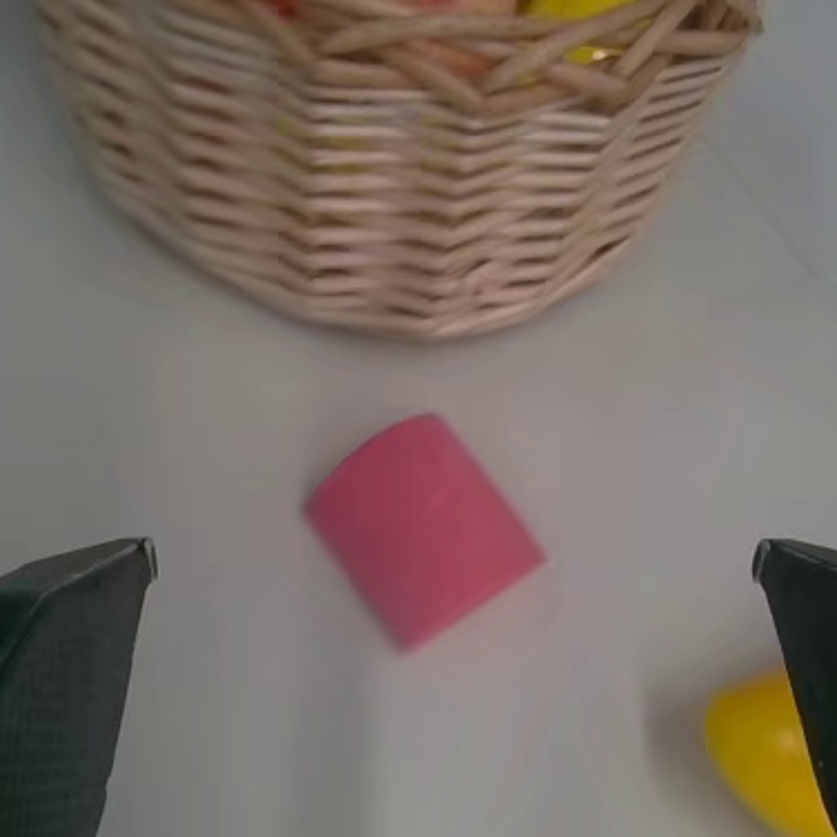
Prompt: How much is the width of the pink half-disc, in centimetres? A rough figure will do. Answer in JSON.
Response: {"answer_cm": 5}

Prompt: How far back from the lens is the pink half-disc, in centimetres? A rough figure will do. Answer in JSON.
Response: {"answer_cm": 23}

